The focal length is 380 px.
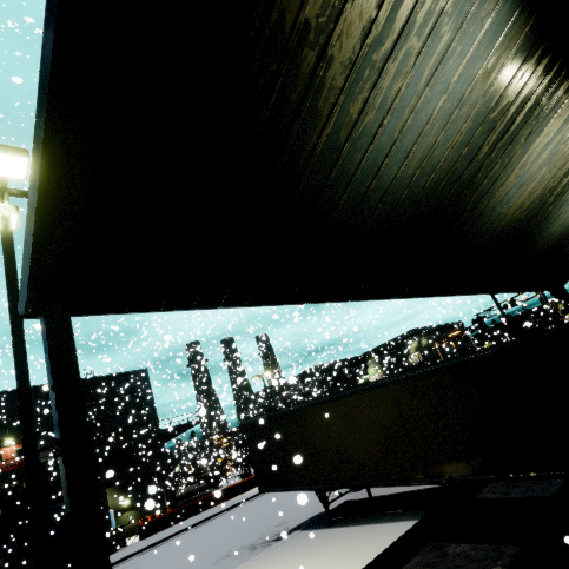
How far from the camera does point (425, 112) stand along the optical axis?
565 cm

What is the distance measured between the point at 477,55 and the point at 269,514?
21.6m

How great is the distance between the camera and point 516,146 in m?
7.74

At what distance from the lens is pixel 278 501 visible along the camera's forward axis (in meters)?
23.0

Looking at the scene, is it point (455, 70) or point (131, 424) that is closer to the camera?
point (455, 70)

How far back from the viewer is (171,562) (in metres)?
17.1

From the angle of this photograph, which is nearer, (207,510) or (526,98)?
(526,98)

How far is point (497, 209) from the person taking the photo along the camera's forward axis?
9.18m

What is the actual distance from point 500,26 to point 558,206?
827 cm

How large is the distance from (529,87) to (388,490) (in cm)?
1341

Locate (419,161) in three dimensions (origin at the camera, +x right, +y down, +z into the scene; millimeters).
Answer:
(2273, -2035, 6333)

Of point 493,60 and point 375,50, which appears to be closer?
point 375,50

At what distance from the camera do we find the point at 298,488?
12.9 m

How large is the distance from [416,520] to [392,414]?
9.00 feet

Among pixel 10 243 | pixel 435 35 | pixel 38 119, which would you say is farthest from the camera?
pixel 10 243

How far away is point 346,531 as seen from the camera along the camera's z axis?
10.8 m

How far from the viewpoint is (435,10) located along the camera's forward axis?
461 centimetres

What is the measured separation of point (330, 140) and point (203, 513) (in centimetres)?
3223

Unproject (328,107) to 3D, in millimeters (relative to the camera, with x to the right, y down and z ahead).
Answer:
(538, -2144, 4677)

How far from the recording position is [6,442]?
103 ft

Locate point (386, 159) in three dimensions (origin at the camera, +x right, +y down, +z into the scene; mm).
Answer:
(1587, -1912, 5855)

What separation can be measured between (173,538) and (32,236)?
26.3 m

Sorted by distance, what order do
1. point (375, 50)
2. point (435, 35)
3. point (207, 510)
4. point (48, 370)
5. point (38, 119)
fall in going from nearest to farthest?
point (38, 119) → point (48, 370) → point (375, 50) → point (435, 35) → point (207, 510)
